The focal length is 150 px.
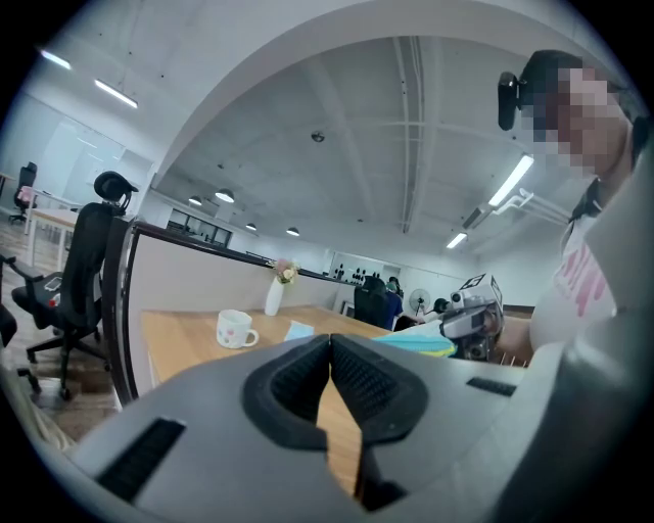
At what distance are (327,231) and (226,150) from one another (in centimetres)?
392.2

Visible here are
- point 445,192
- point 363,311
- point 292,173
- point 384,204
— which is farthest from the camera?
point 384,204

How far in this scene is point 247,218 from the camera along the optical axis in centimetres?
600.4

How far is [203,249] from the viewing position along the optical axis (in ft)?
1.52

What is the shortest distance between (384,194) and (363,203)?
0.73 meters

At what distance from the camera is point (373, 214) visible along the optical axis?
4.54 meters

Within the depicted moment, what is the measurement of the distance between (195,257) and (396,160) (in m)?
3.27

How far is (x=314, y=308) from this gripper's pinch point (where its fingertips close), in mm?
1093

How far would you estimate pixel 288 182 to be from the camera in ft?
12.97

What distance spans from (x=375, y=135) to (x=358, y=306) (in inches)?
106.02

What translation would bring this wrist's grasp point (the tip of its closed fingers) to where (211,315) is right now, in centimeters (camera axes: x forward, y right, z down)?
(38.3, -45.4, 16.0)

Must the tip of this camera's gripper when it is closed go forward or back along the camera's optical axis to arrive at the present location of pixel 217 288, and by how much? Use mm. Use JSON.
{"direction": "forward", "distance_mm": 426}

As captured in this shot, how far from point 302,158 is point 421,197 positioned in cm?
279.3

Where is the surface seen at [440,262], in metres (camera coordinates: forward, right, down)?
(4.356, 3.712, 0.073)

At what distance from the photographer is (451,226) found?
145.40 inches

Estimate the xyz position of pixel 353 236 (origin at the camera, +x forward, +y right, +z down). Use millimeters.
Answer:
(5180, 891, -799)

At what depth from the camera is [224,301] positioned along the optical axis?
0.57 metres

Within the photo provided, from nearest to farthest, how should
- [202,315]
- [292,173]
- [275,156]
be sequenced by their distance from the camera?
[202,315] → [275,156] → [292,173]

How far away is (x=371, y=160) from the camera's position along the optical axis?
8.836ft

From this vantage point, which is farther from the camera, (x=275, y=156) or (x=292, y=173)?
(x=292, y=173)

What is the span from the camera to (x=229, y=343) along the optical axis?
13.91 inches

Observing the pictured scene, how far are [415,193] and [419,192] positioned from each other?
0.316 feet

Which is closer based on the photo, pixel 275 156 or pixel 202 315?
pixel 202 315

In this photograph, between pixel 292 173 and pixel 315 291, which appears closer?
pixel 315 291

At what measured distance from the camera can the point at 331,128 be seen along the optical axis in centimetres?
214.1

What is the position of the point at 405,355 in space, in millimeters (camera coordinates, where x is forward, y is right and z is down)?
(71, 43, 53)

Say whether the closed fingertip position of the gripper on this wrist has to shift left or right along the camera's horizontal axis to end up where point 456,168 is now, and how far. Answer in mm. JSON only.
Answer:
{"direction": "right", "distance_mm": 2286}
